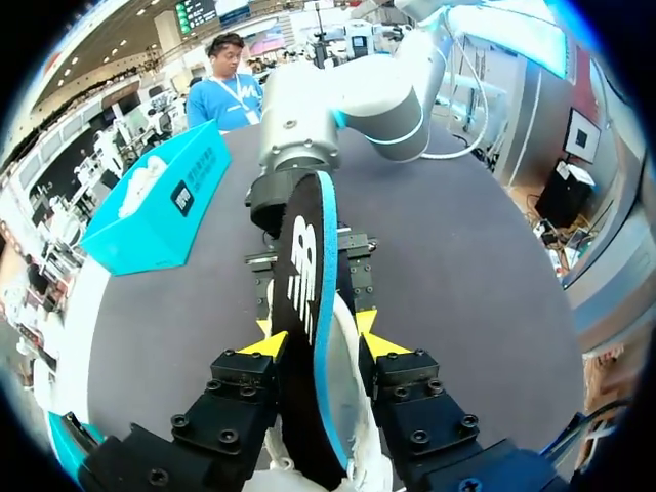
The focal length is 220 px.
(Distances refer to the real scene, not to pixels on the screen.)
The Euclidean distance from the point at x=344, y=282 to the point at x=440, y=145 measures 47.8 centimetres.
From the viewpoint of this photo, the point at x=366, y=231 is 31.6 centimetres away.
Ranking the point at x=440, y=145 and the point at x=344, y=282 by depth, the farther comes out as the point at x=440, y=145.
